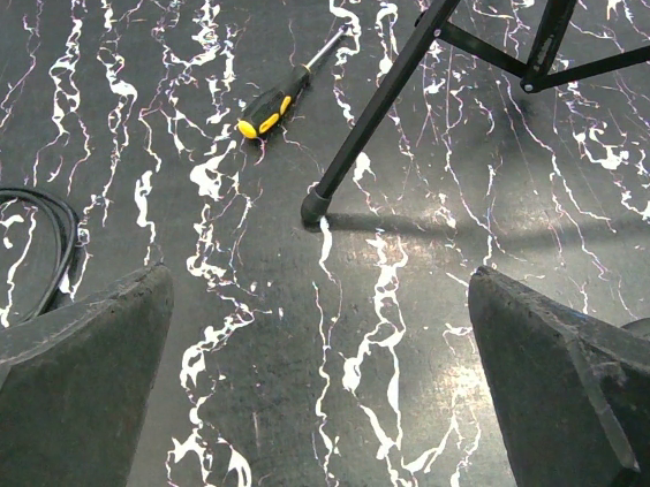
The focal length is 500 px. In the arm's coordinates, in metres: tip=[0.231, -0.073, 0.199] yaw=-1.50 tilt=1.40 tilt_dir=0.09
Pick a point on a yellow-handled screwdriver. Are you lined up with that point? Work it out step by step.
Yellow-handled screwdriver: pixel (280, 107)
Spot straight below the gripper: (348, 392)
Gap right in the image ≈ -0.052 m
Gap up in the image ≈ 0.225 m
Image right, in the arm's axes = (cos(yaw), sin(yaw)) = (cos(-1.50), sin(-1.50)) = (0.071, -0.997)
Image up, in the arm's axes = (-sin(yaw), cos(yaw)) = (0.997, 0.071)
Move = gap right × image right + gap up × image up = -0.052 × (0.071, -0.997) + 0.225 × (0.997, 0.071) = (0.221, 0.068) m
Target = tip + move = (0.231, -0.073) + (0.221, 0.068) = (0.452, -0.005) m
Length of the move = √(0.221² + 0.068²) = 0.231 m
Lined up (within 0.02 m)? 0.231 ≥ 0.02, so no
